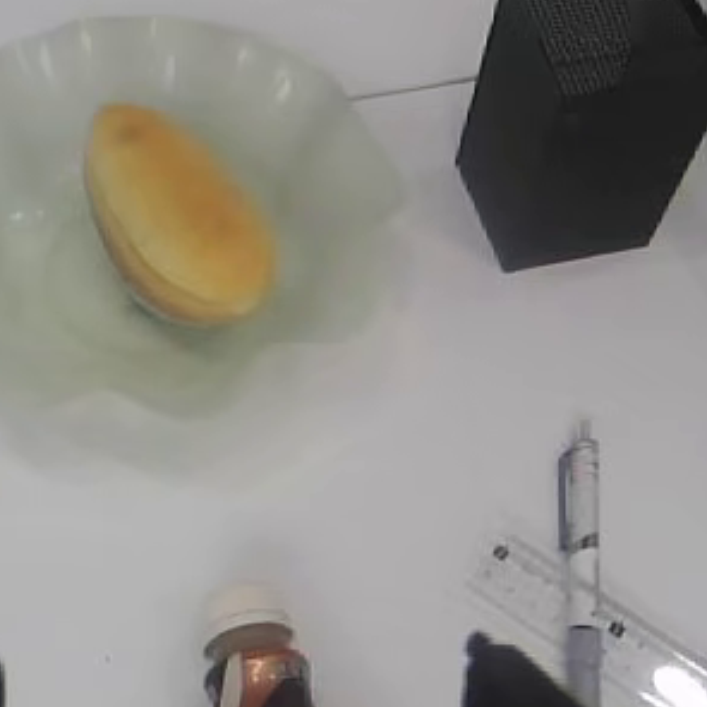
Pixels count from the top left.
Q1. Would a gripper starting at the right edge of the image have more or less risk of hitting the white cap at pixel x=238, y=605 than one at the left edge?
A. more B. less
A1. B.

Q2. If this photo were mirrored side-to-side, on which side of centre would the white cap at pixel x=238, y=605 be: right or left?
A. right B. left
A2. A.

